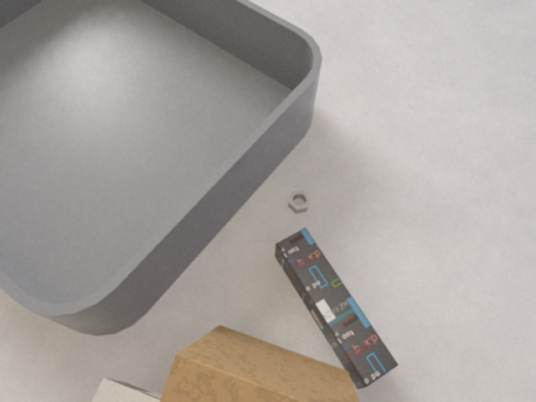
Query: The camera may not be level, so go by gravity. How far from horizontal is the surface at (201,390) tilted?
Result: 19 degrees.
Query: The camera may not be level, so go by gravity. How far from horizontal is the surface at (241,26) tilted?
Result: 90 degrees.
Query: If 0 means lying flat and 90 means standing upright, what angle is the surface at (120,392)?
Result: 0 degrees.
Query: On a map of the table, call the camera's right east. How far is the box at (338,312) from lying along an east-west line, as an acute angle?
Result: 60 degrees.
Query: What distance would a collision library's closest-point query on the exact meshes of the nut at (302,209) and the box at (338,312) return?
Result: 0.019 metres.
